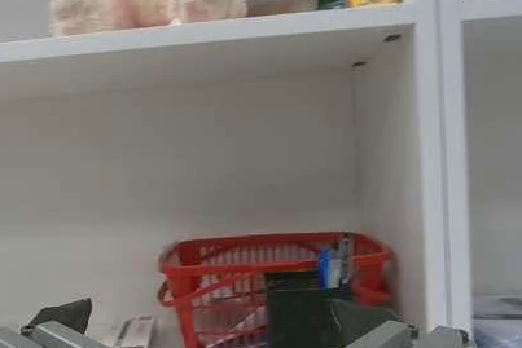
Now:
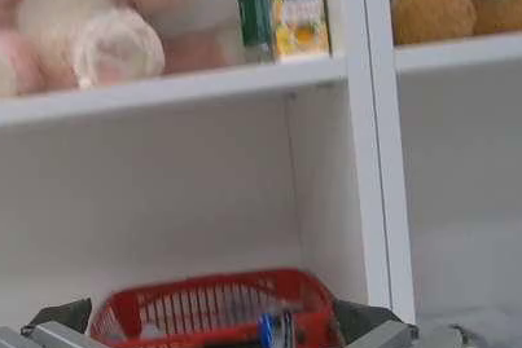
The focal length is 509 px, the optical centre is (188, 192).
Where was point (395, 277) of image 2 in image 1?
[452, 214]
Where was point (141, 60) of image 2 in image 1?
[227, 4]
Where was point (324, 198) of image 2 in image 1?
[386, 153]
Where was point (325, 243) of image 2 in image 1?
[385, 198]
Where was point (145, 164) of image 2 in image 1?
[217, 126]
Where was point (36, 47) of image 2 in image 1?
[133, 0]
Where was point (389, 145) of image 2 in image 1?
[451, 88]
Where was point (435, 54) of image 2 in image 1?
[501, 5]
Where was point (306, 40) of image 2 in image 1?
out of view
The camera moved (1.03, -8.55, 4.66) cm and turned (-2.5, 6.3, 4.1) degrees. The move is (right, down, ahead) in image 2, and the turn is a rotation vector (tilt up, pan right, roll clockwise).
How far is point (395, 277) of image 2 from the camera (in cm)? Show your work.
Match in image 1: (452, 214)
Lens distortion: small
With the camera's turn undone = (452, 214) rotated by (2.5, -6.3, -4.1) degrees = (385, 175)
Parallax in y = 175 - 277 = -102 px
Pixels from centre = 175 - 192 = -17 px
Depth = (focal length · move down - pixels from centre · move ahead) / parallax = (509 · (-8.55) - (-17) · 4.66) / (-102) = (-4351.95 - (-79.22)) / (-102) = -4272.73 / (-102) = 41.9 cm
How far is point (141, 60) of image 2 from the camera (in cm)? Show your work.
Match in image 1: (227, 4)
Lens distortion: small
With the camera's turn undone = (227, 4) rotated by (2.5, -6.3, -4.1) degrees = (157, -22)
Parallax in y = -22 - 60 = -82 px
Pixels from centre = -22 - 192 = -214 px
Depth = (focal length · move down - pixels from centre · move ahead) / parallax = (509 · (-8.55) - (-214) · 4.66) / (-82) = (-4351.95 - (-997.24)) / (-82) = -3354.71 / (-82) = 40.9 cm
